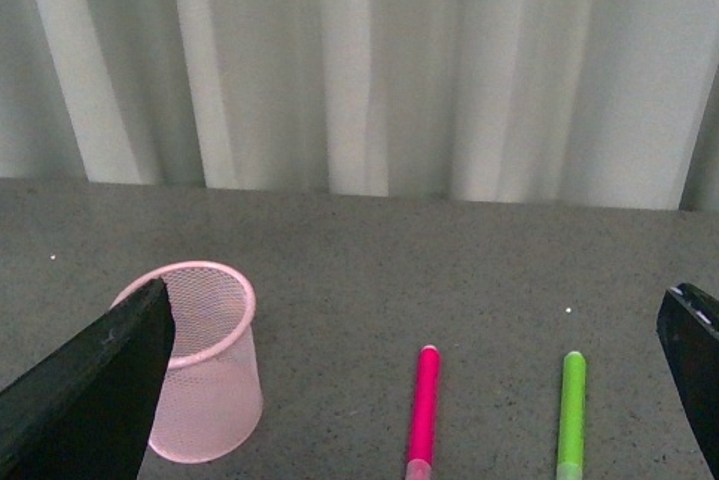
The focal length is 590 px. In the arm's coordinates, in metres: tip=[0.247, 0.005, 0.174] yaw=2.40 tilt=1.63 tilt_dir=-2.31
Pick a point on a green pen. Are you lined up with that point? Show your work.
Green pen: pixel (573, 367)
Spot straight below the gripper: below the image
Offset right in the image ≈ 0.140 m
Offset up in the image ≈ 0.237 m
Image right, in the arm's axes = (cos(yaw), sin(yaw)) = (cos(2.40), sin(2.40)) = (-0.737, 0.675)
Image up, in the arm's axes = (-sin(yaw), cos(yaw)) = (-0.675, -0.737)
Move = offset right × image right + offset up × image up = 0.140 × (-0.737, 0.675) + 0.237 × (-0.675, -0.737) = (-0.263, -0.080) m
Goal = tip + move = (0.247, 0.005) + (-0.263, -0.080) = (-0.016, -0.075) m
Length of the move = √((-0.263)² + (-0.080)²) = 0.275 m
Lined up (within 0.02 m)? 0.275 ≥ 0.02, so no
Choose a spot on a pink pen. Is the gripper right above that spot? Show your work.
Pink pen: pixel (427, 364)
Spot straight below the gripper: below the image
Offset right in the image ≈ 0.035 m
Offset up in the image ≈ 0.243 m
Image right, in the arm's axes = (cos(yaw), sin(yaw)) = (cos(2.40), sin(2.40)) = (-0.737, 0.675)
Image up, in the arm's axes = (-sin(yaw), cos(yaw)) = (-0.675, -0.737)
Move = offset right × image right + offset up × image up = 0.035 × (-0.737, 0.675) + 0.243 × (-0.675, -0.737) = (-0.190, -0.155) m
Goal = tip + move = (0.247, 0.005) + (-0.190, -0.155) = (0.057, -0.150) m
Length of the move = √((-0.190)² + (-0.155)²) = 0.245 m
Lined up (within 0.02 m)? 0.245 ≥ 0.02, so no
